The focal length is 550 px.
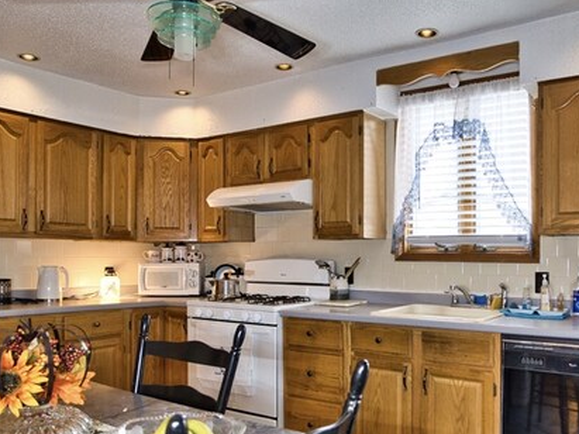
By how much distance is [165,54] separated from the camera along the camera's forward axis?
101 inches

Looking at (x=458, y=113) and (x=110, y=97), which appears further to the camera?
(x=110, y=97)

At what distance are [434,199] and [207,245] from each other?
2.11 metres

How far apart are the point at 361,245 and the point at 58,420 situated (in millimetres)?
2610

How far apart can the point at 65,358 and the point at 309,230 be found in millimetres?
2733

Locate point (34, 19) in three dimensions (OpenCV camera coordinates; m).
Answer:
(-1.32, -1.03, 3.14)

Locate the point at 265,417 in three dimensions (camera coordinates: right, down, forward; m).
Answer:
(-0.14, 1.24, 3.35)

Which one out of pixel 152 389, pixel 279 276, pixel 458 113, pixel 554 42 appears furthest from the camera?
pixel 279 276

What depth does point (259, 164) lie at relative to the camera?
403 centimetres

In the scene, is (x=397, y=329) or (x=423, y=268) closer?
(x=397, y=329)

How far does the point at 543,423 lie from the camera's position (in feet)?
7.60

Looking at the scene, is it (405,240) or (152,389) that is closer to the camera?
(152,389)

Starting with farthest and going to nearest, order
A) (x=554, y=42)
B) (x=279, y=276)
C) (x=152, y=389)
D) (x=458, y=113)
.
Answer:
1. (x=279, y=276)
2. (x=458, y=113)
3. (x=554, y=42)
4. (x=152, y=389)

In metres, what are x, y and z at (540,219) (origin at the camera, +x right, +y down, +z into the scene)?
(1.31, 0.01, 2.77)

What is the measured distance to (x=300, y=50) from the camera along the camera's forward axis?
94.4 inches

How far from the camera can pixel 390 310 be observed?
10.2 feet

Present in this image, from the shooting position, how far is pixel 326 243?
3.94 meters

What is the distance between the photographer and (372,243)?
3675 millimetres

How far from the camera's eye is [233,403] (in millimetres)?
3519

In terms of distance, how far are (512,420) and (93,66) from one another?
11.0ft

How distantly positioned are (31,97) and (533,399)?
359 centimetres

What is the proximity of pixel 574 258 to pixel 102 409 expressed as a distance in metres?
2.45

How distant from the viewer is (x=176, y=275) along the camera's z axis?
4373 millimetres
